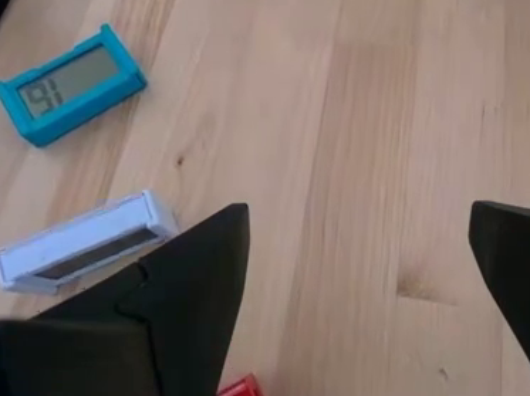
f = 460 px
Quick question, how long is the teal clock? I need it in millimetres. Leave out the unit. 62
What distance is the teal clock from the camera at? I need it in millimetres. Leave out the unit. 227
With the gripper opened to 10 mm, will the teal clock fit between the fingers? No
